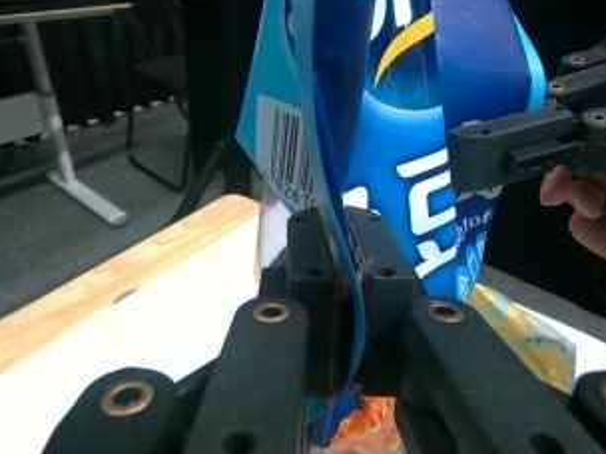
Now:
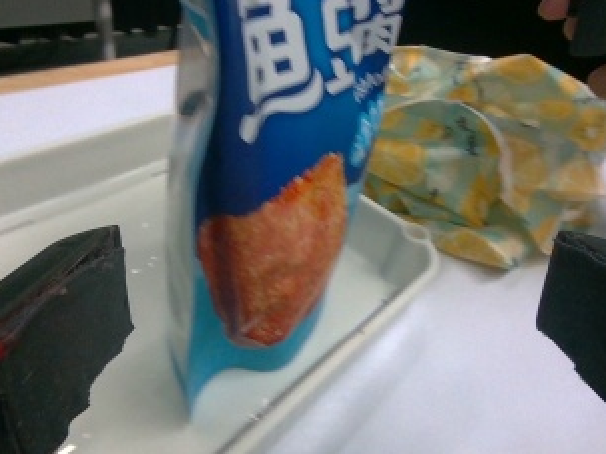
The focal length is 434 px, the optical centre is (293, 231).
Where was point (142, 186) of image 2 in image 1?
out of view
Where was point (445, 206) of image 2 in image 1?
out of view
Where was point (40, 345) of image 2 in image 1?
on the gripper
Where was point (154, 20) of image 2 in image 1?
[110, 108]
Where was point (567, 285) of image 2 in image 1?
on the gripper
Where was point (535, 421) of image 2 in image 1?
out of view
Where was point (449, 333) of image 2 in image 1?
out of view
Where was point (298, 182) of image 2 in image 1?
out of view
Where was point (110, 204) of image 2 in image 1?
out of view
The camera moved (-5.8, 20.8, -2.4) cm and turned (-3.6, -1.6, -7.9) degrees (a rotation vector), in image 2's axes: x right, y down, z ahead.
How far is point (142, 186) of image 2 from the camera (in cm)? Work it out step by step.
Same point in image 1: out of view, so can't triangulate
Depth ~ 29.0 cm
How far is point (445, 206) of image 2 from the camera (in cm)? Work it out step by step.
Same point in image 1: out of view, so can't triangulate
Depth ~ 28.6 cm
